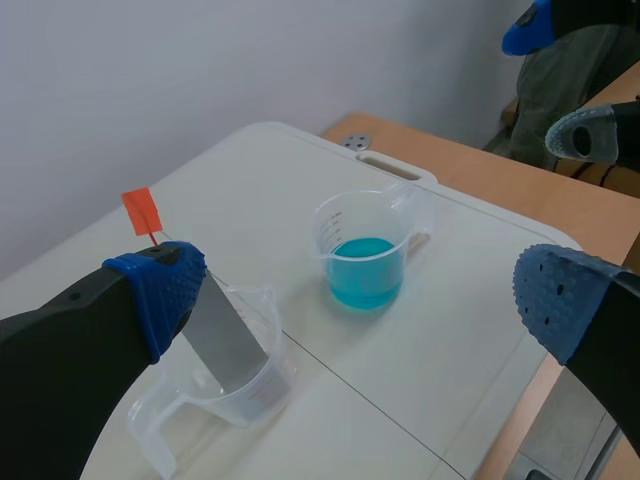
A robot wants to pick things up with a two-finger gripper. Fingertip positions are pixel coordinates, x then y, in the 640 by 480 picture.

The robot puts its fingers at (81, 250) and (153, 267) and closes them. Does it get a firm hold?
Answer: No

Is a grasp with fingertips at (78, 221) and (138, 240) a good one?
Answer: No

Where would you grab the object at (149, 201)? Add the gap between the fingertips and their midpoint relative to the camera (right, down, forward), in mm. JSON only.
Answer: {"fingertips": [[126, 240], [182, 220]], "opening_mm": 40, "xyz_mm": [-117, -12, 272]}

